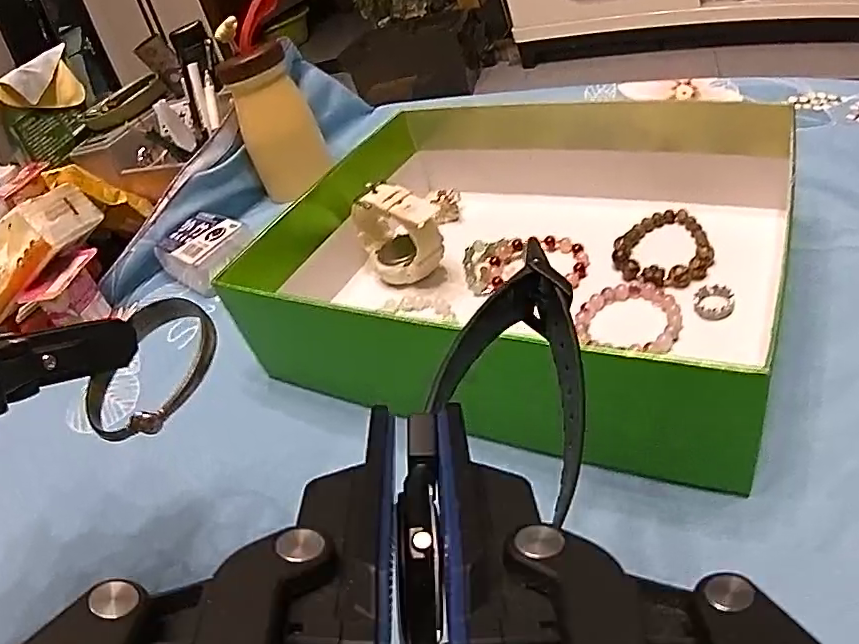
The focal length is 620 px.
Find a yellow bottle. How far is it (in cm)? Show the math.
Pixel: (281, 132)
Edges: (243, 137), (310, 109)
Size in the image = √((310 - 243)² + (137 - 109)²) = 73 px
True size ≈ 6.5 cm
Distance from the camera = focal length × true size / size in the image = 620 × 6.5 / 73 = 55.2 cm
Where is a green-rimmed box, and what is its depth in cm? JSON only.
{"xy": [531, 168], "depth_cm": 41.7}
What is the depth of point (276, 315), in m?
0.302
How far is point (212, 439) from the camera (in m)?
0.331
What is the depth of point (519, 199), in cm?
43.2
